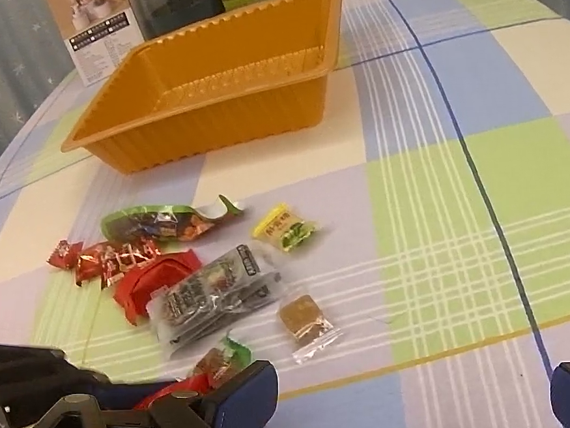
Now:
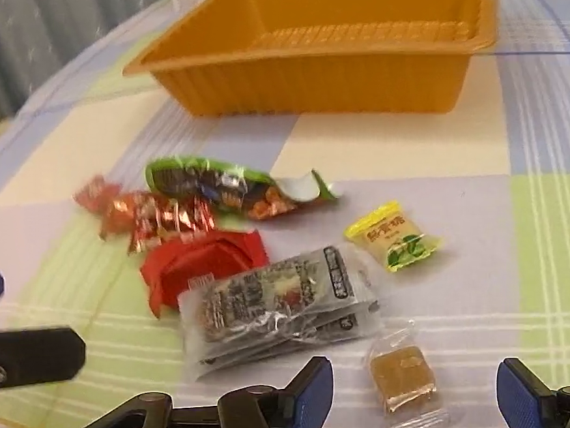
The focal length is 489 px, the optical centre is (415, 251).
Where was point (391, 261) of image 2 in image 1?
[284, 244]
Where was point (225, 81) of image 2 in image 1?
[143, 143]
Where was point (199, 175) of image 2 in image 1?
[141, 219]
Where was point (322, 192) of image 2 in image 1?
[230, 209]
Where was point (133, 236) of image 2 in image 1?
[102, 276]
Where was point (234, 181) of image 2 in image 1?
[167, 217]
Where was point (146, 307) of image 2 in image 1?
[125, 322]
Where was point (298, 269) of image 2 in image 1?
[221, 265]
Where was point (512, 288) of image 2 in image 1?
[372, 242]
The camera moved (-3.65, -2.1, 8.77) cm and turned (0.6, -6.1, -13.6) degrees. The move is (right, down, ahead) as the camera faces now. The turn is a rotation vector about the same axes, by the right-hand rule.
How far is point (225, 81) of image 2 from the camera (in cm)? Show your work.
Same point in image 1: (143, 143)
Lens distortion: too large to triangulate
Depth by eye ≈ 31.5 cm
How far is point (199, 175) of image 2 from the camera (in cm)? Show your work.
Same point in image 1: (141, 219)
Lens distortion: too large to triangulate
Depth by eye ≈ 25.0 cm
